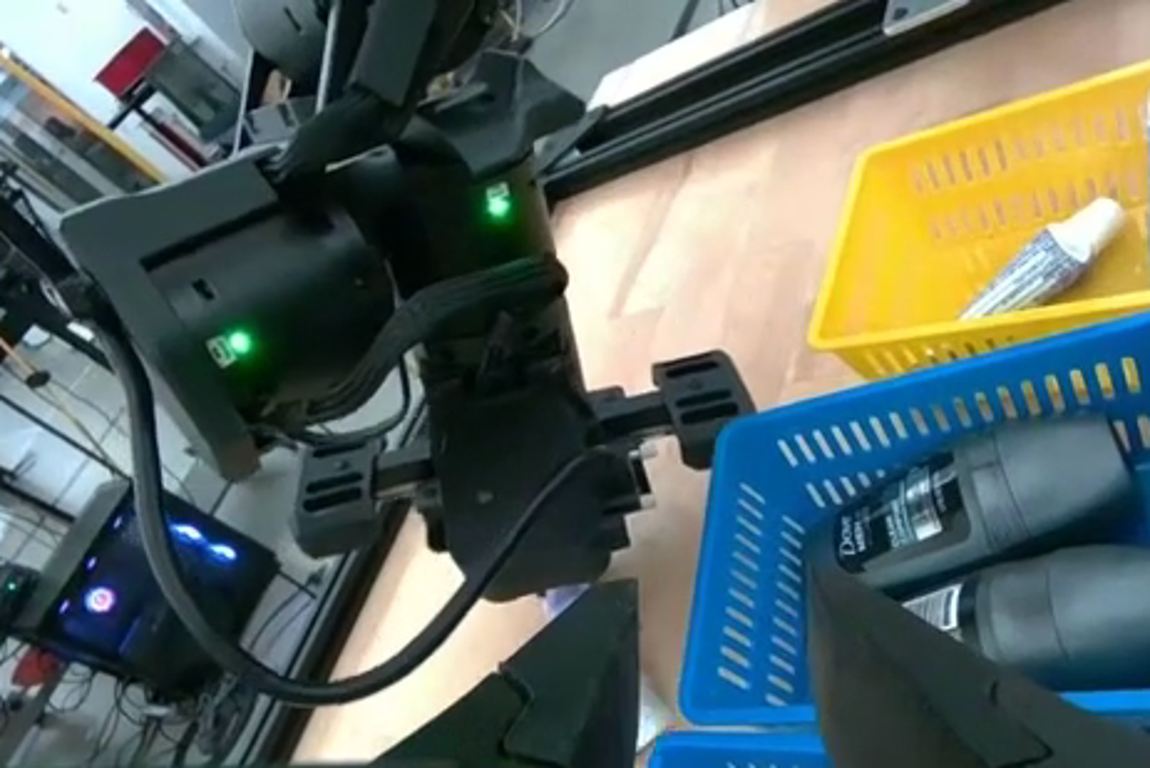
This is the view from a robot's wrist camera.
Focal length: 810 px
### Which way does the small white tube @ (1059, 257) have to go in the picture to reach the dark bottle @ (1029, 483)? Up or down?
(A) down
(B) up
A

### Does the dark bottle measure less than 60 mm in width?
(A) No
(B) Yes
B

